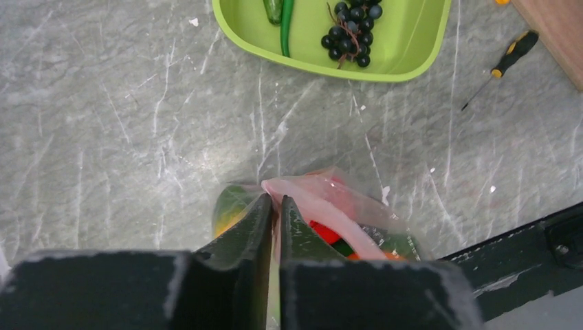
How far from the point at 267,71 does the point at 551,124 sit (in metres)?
0.46

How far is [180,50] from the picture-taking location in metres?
0.39

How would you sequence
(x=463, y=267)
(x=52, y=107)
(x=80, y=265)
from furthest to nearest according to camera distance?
(x=463, y=267), (x=52, y=107), (x=80, y=265)

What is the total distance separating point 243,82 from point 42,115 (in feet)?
0.85

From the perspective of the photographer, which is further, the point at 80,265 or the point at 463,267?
the point at 463,267

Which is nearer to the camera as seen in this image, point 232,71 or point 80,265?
point 80,265

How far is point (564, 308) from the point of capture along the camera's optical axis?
0.48m

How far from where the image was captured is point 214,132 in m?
0.40

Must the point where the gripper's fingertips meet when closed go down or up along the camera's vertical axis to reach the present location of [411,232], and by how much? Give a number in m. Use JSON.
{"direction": "down", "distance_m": 0.081}

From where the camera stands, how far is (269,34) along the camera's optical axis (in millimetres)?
402

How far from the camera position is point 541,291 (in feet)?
1.54

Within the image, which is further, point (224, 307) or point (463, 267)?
point (463, 267)

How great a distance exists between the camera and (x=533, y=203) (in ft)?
1.54

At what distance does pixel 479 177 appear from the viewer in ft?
1.49

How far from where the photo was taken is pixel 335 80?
0.42 m

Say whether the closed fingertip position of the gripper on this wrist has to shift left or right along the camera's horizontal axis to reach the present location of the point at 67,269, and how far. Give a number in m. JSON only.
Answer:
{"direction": "left", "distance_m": 0.019}

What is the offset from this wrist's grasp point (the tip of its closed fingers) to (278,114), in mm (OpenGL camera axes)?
(-11, 90, -264)

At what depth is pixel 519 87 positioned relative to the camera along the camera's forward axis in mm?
458

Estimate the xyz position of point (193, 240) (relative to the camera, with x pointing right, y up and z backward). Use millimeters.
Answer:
(-133, -101, -404)

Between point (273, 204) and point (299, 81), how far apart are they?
314 mm

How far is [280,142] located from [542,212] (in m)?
0.43

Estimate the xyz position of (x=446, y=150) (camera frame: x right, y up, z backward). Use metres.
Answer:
(0.236, 0.025, -0.446)

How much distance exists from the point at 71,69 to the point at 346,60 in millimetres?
362

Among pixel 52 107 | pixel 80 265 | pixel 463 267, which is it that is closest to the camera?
pixel 80 265

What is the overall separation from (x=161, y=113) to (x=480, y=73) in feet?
1.55

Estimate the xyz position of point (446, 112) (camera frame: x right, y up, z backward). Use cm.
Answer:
(23.5, 8.2, -44.4)

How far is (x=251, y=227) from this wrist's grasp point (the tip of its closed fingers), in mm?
51
